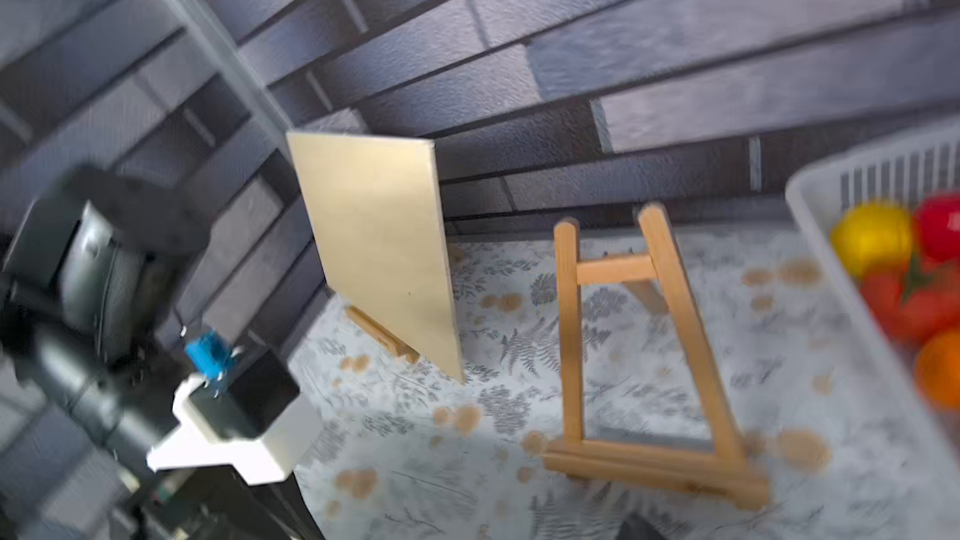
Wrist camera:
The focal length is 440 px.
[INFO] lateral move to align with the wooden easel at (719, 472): 260 millimetres right
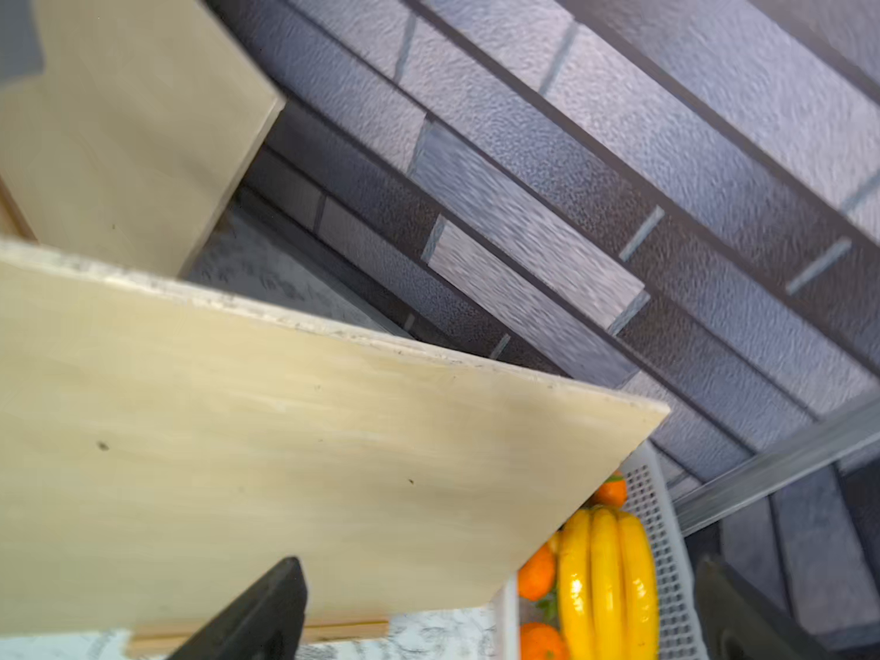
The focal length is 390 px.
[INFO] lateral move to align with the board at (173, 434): 158 millimetres left
